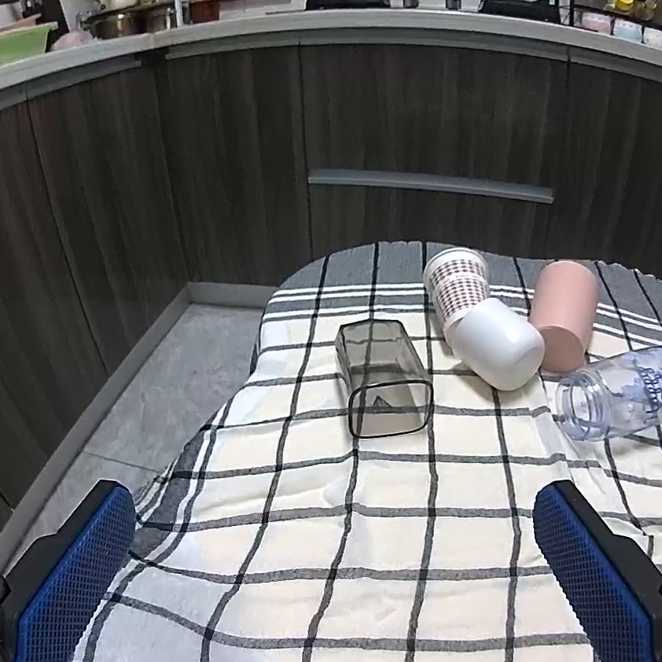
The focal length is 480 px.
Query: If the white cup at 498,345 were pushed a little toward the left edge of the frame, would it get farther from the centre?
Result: no
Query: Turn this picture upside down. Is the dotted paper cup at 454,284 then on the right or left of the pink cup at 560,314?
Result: right
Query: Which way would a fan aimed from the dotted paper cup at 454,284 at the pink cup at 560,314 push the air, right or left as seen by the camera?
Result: right
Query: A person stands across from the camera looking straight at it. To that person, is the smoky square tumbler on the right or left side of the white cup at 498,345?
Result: right
